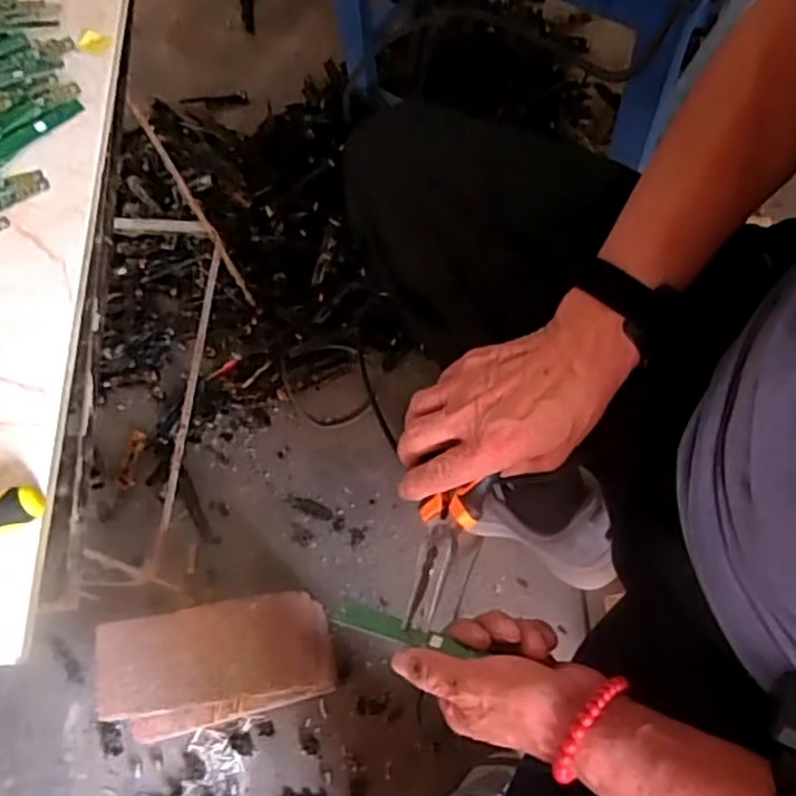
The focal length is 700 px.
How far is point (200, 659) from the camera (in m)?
0.750
